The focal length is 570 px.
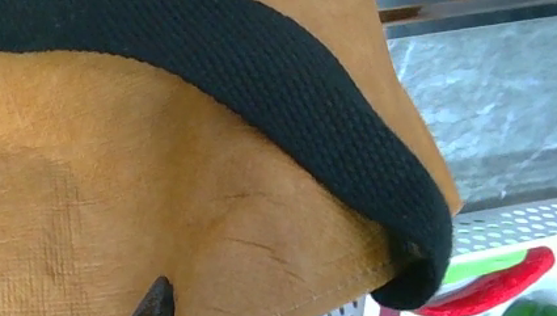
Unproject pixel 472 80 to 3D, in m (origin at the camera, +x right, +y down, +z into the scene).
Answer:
(0.148, -0.058, 0.467)

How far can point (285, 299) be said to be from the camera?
10.6cm

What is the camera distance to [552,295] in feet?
1.867

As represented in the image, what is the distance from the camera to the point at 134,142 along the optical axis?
0.176m

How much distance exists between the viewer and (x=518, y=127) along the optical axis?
1.652 ft

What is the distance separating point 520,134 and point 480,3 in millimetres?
126

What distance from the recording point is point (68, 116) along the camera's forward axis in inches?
7.17

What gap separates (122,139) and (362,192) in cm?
8.7

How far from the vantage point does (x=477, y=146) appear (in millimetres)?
489

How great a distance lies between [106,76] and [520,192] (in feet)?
1.452

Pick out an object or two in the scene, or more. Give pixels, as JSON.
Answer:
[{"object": "black strap", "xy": [184, 30]}]

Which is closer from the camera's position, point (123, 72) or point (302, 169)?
point (302, 169)

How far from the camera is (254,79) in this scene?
135 mm

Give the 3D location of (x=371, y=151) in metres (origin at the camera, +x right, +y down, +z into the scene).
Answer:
(0.019, -0.001, 0.124)

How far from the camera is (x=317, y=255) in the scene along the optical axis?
0.115m

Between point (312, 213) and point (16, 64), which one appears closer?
point (312, 213)
